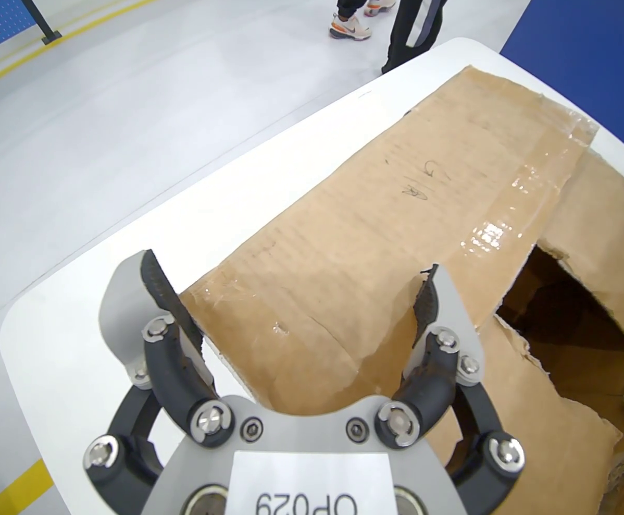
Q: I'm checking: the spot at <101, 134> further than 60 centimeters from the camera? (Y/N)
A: Y
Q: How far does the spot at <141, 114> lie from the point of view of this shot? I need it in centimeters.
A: 125.0 centimeters
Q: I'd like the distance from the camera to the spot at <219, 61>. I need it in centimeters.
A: 145.0 centimeters
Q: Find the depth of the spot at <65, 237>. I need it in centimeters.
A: 96.7 centimeters
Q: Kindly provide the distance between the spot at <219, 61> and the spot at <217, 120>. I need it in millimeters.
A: 526 millimeters
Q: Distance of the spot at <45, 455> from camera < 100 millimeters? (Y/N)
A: N
